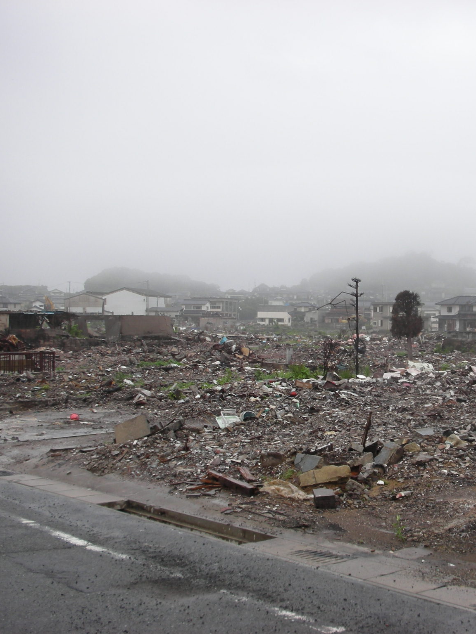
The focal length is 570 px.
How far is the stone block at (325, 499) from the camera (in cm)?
752.3
